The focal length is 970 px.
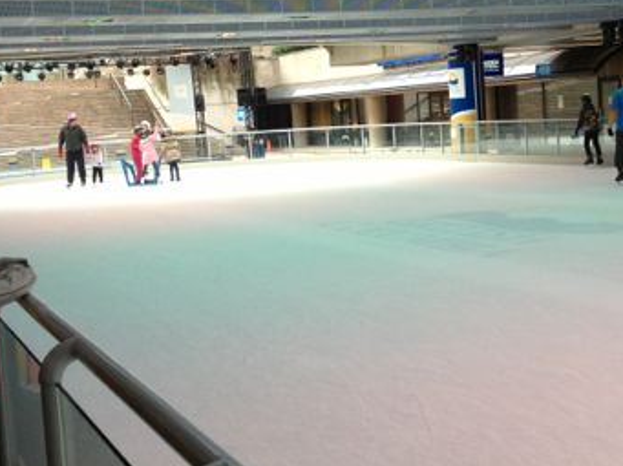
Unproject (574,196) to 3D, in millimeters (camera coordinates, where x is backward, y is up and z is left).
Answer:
(-13352, 511, -3680)

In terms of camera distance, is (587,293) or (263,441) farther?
(587,293)

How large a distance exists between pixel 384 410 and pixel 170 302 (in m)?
3.28

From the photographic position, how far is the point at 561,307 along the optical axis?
632 centimetres

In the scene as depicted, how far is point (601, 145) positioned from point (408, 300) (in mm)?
14266

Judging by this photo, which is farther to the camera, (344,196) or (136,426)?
(344,196)

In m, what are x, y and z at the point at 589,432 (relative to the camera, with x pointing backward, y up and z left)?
(-3.95, -0.82, -1.15)

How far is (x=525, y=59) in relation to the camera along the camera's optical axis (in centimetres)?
3467

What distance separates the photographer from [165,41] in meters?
25.7

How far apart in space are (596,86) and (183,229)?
1012 inches

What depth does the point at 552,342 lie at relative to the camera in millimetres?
5462

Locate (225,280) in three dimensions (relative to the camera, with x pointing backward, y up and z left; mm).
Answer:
(-8198, -396, 711)

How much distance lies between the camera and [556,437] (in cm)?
392

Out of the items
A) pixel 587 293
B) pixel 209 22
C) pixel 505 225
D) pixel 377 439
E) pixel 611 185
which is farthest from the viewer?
pixel 209 22

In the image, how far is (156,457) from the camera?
3952 mm

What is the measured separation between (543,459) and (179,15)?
16298mm

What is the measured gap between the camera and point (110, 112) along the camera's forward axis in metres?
45.9

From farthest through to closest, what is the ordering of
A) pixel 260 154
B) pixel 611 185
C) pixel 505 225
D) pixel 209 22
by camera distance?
pixel 260 154
pixel 209 22
pixel 611 185
pixel 505 225

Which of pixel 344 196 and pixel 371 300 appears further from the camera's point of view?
pixel 344 196

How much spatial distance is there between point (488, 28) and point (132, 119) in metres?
23.9

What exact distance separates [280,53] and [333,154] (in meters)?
14.5

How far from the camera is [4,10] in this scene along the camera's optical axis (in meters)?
16.9

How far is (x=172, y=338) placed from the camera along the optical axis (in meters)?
6.17
